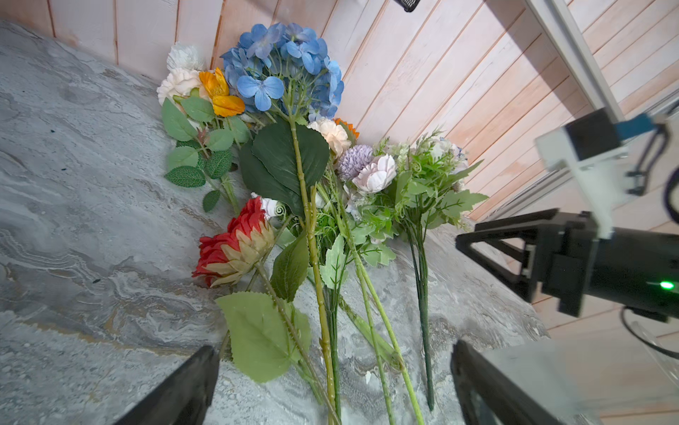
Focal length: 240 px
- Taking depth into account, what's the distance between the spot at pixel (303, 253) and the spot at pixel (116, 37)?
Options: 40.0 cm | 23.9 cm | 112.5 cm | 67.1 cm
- 40.0 cm
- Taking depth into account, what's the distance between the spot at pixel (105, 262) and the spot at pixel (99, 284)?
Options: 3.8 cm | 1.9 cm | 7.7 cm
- 1.9 cm
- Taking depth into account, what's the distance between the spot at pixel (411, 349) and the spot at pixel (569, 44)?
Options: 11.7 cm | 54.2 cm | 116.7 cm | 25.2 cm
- 54.2 cm
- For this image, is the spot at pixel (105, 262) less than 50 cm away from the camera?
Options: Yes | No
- Yes
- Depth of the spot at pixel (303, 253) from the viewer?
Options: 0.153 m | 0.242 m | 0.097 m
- 0.242 m
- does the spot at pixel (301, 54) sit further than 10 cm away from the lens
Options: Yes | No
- Yes
